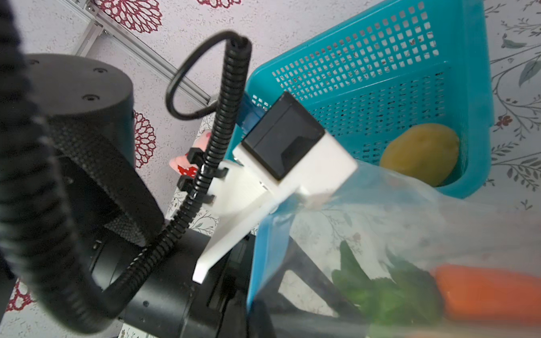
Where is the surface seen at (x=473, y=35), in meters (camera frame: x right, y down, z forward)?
(0.190, -0.118, 0.267)

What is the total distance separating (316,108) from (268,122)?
42.0 cm

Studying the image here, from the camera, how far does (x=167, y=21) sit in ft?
2.143

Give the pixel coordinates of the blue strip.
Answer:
[268,246]

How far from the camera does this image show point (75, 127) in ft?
0.295

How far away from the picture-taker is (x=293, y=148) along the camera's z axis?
11.7cm

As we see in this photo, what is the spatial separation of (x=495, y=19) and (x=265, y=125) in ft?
1.385

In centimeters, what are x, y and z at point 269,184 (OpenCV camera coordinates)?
(-0.1, 0.6, 12.1)

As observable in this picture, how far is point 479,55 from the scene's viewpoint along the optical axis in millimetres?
257

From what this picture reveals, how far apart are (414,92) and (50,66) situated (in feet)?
1.393

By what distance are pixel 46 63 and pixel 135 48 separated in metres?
0.768

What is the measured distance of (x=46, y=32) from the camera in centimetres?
61.6

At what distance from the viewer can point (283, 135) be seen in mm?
116

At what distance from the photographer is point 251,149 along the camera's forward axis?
117mm

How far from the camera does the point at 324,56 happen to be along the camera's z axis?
17.38 inches

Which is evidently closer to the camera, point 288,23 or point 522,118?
point 522,118

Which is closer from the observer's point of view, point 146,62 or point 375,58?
point 375,58

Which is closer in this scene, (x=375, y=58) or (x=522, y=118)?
(x=522, y=118)
